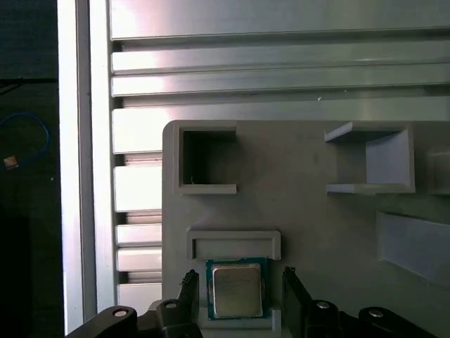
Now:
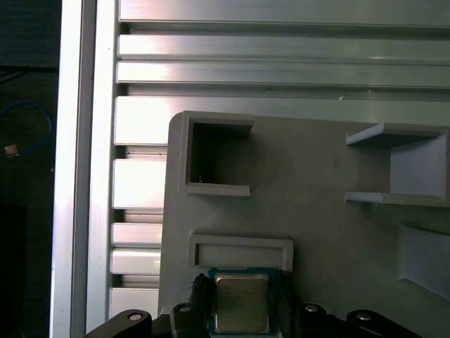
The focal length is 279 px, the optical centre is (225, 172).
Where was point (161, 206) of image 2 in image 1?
[159, 207]
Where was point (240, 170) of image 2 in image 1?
[229, 171]
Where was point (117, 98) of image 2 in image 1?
[114, 110]
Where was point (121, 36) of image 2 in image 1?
[114, 53]
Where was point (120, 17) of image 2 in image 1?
[112, 36]
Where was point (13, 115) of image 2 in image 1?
[10, 128]
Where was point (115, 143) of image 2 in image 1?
[114, 152]
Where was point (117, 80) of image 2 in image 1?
[113, 94]
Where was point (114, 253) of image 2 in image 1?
[119, 252]
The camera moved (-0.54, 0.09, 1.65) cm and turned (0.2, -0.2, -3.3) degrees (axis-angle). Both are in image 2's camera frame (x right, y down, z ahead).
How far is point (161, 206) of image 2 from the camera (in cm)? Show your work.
Match in image 1: (159, 207)
Lens distortion: small
Without the rotation = (159, 207) rotated by (-0.2, 0.2, 3.3) degrees = (158, 204)
Disparity in x = 158 − 161 = -3 px, too small to triangulate
Depth by eye ≈ 17.3 cm
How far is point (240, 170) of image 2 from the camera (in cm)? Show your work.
Match in image 1: (229, 171)
Lens distortion: small
Without the rotation = (229, 171) rotated by (-0.2, 0.2, 3.3) degrees = (230, 172)
Disparity in x = 230 − 240 = -10 px
Pixels from centre = 230 − 225 = 5 px
Depth = (focal length × move right − pixels from centre × move ahead) / disparity = (279 × (-0.54) − 5 × 1.65) / (-10) = (-150.66 − 8.25) / (-10) = -158.91 / (-10) = 15.9 cm
